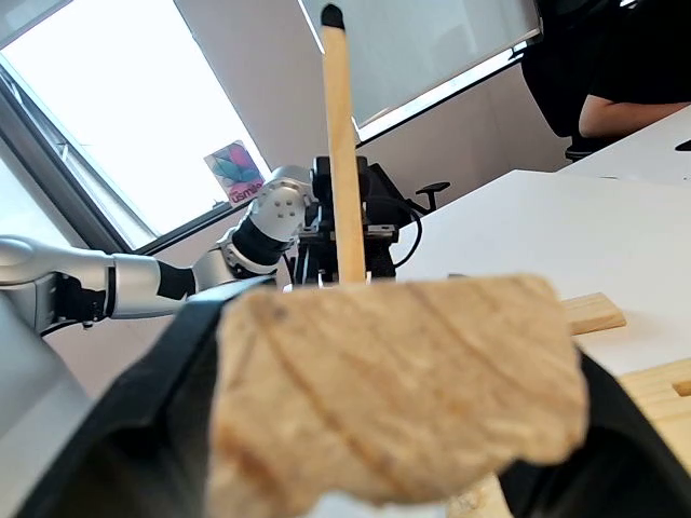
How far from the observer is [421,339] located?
0.203 feet

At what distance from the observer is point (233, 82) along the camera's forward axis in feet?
4.968

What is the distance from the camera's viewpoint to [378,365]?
0.061 metres

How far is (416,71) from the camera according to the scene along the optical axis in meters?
1.640

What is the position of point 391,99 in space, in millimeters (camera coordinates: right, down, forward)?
(210, -896, 1674)

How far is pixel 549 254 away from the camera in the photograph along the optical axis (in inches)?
18.51

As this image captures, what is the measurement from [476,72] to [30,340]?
1976 mm

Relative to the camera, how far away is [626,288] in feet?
1.147

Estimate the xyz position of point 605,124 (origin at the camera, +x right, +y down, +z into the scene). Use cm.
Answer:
(67.2, -39.8, 86.1)

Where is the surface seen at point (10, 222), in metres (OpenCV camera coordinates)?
(-1.479, -0.230, 1.408)

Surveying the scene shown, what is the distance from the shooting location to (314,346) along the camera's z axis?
0.061 meters

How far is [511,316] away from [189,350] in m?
0.064

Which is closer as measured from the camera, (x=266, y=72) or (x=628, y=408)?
(x=628, y=408)

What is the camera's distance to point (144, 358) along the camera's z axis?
0.066m

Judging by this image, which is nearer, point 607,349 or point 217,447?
point 217,447

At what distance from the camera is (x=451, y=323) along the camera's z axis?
6.3 centimetres

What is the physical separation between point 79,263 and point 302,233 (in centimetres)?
25.5

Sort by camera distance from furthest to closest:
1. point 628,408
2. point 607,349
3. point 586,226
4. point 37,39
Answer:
point 37,39, point 586,226, point 607,349, point 628,408

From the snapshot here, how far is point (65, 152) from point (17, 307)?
1.839 meters

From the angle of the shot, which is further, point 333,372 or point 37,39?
point 37,39

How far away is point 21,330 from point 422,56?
6.126ft

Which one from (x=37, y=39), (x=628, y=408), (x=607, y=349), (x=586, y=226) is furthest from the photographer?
(x=37, y=39)

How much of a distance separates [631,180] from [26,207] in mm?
2154
